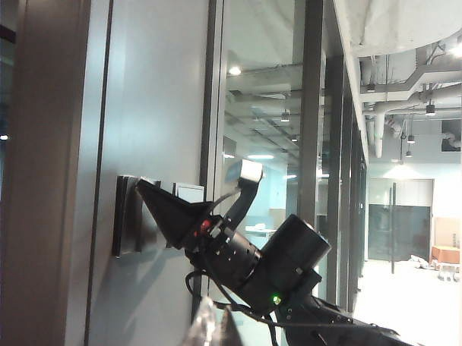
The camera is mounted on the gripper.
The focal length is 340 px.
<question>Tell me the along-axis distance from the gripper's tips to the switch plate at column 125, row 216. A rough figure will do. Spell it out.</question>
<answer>Two hundred forty-seven millimetres.</answer>
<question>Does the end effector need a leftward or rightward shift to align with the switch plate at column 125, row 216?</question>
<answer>Left.</answer>
